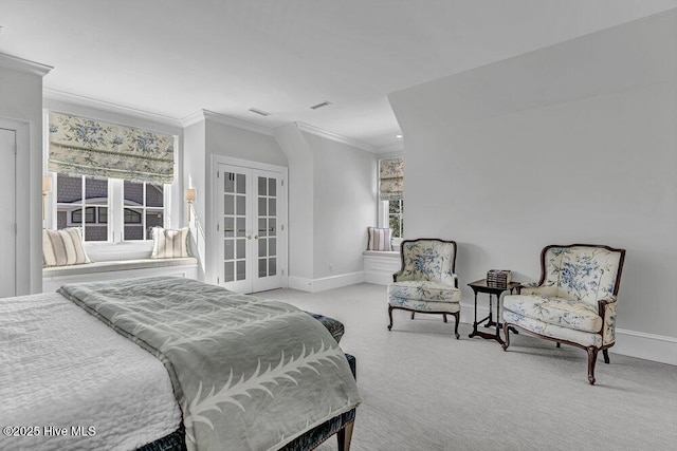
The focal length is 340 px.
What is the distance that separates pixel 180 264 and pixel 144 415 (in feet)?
13.2

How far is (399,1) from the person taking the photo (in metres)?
2.39

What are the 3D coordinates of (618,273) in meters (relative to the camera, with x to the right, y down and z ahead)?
(2.34, 0.40, 2.87)

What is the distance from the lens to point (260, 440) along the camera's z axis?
1.15 meters

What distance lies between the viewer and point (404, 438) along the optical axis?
183 centimetres

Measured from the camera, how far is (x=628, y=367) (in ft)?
9.21

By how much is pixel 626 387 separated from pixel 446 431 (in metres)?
1.55

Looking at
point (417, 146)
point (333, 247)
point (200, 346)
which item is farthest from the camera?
point (333, 247)

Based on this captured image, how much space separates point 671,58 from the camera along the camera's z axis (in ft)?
9.20

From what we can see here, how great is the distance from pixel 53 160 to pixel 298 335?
4.27 metres

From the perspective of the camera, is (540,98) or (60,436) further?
(540,98)

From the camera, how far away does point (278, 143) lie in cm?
585

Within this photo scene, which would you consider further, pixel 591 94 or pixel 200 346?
pixel 591 94

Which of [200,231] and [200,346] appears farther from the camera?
[200,231]

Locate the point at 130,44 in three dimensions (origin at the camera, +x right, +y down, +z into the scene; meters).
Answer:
(-1.80, -1.57, 2.97)

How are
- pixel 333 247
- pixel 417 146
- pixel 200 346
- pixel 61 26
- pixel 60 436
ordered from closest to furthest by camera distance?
1. pixel 60 436
2. pixel 200 346
3. pixel 61 26
4. pixel 417 146
5. pixel 333 247

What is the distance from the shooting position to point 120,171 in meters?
4.54

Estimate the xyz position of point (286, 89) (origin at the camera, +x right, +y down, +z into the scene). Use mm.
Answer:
(-610, -1591, 4000)

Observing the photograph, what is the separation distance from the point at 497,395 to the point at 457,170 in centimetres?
266

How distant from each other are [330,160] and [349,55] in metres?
2.89

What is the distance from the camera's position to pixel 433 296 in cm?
354

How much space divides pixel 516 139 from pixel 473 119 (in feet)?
1.83

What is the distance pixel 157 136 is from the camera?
16.2ft
